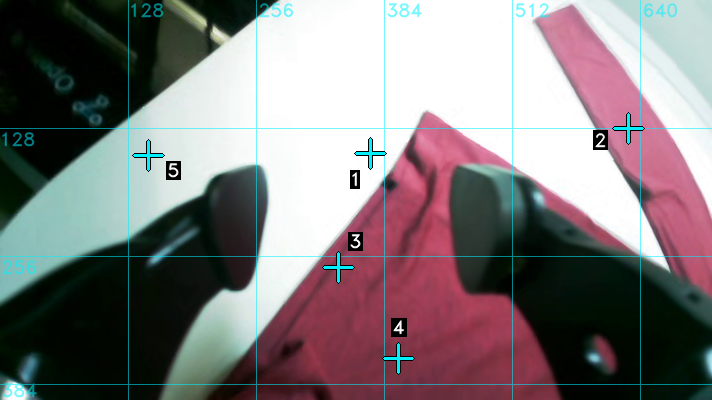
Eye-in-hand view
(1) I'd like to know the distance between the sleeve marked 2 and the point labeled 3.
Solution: 435 millimeters
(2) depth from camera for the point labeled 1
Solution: 287 millimeters
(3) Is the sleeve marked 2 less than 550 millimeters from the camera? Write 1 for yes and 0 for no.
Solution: 1
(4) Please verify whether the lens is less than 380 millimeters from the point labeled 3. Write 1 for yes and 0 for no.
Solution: 1
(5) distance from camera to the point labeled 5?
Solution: 235 millimeters
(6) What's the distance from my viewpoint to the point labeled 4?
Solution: 233 millimeters
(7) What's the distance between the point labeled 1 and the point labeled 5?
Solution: 183 millimeters
